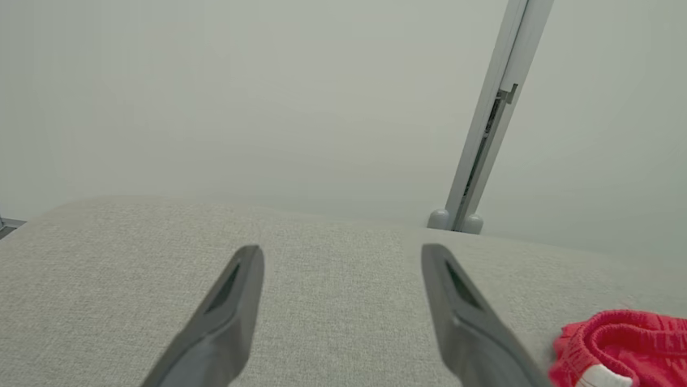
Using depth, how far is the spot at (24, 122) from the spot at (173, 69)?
~0.332 m.

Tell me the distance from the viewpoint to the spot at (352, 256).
~0.395 m.

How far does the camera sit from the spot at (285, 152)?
~0.793 m.

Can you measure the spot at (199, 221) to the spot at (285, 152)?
~0.381 m.

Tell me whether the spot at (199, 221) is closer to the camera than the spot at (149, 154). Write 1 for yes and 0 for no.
1

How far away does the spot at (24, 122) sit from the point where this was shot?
~0.784 m.

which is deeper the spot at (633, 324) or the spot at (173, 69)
The spot at (173, 69).

